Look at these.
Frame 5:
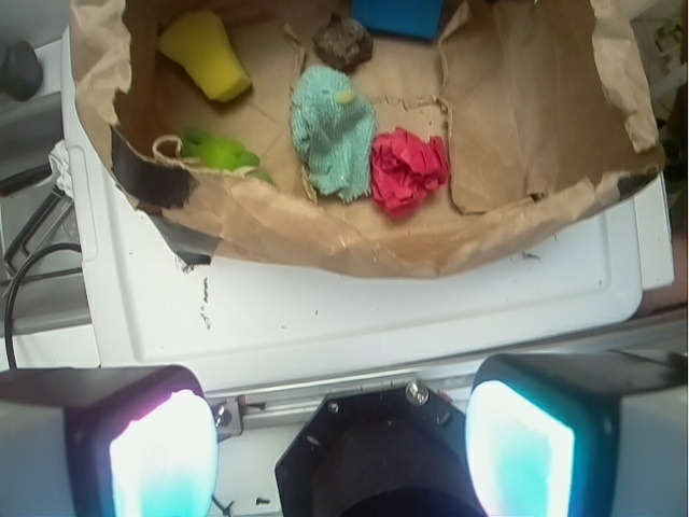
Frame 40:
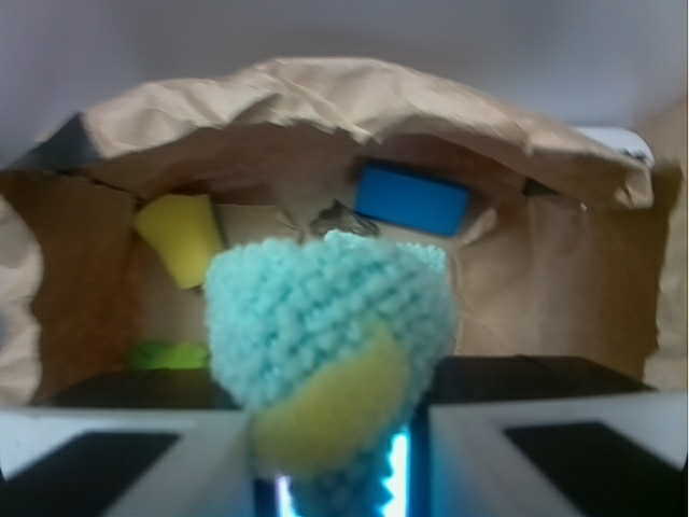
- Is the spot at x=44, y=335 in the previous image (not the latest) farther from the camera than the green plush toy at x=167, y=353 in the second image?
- yes
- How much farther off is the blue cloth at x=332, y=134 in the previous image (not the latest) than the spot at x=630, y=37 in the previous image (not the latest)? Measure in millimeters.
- 79 mm
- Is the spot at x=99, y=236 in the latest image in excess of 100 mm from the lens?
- yes
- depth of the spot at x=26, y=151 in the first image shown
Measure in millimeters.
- 321 mm
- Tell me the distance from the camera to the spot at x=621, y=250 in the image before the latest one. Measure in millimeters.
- 259 mm
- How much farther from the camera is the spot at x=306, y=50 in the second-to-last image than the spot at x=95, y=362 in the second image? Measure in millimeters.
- 56 mm
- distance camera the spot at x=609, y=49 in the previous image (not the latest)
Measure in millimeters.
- 141 mm
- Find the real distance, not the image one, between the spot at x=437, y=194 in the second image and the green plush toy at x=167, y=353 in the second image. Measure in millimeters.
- 177 mm
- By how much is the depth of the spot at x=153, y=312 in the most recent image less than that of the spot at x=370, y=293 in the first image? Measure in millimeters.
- 38 mm
